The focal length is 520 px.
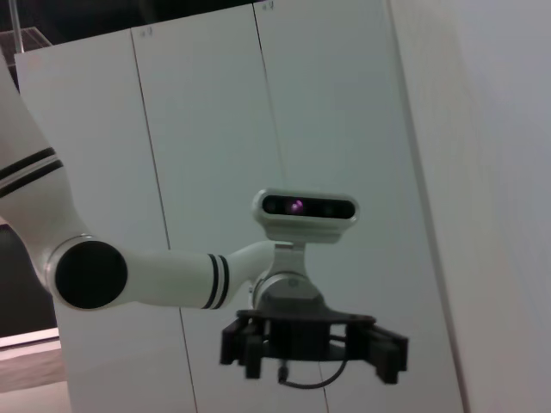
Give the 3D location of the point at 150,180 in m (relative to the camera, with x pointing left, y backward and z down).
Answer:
(0.386, -1.539, -0.082)

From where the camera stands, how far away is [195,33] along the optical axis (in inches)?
59.49

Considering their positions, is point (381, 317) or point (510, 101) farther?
point (381, 317)

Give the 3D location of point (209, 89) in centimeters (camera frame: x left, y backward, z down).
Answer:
(20.7, -151.1, -34.2)

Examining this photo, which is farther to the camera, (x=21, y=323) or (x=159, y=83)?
(x=21, y=323)

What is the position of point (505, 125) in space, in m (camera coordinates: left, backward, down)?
(-0.369, -0.865, -0.137)

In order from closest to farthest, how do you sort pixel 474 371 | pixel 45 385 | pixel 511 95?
pixel 511 95
pixel 474 371
pixel 45 385

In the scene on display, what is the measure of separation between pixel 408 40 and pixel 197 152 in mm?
653

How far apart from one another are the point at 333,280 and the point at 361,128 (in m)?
0.436

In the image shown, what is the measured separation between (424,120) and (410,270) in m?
0.416

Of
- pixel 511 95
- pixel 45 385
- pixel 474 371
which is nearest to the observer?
pixel 511 95

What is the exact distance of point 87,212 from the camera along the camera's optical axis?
5.115 feet

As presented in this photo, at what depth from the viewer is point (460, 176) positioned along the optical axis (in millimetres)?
1131

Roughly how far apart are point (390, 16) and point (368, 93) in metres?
0.217

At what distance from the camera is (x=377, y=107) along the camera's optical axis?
56.76 inches

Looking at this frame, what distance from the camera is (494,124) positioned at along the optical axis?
0.905 m

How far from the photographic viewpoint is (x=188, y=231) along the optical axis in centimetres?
152.8

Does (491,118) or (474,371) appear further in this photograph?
(474,371)

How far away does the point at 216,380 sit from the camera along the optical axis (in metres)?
1.512

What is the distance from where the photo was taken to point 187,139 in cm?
152.4

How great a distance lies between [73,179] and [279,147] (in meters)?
0.623

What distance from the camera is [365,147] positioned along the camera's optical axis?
1.453 meters

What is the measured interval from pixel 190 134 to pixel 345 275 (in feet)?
1.988
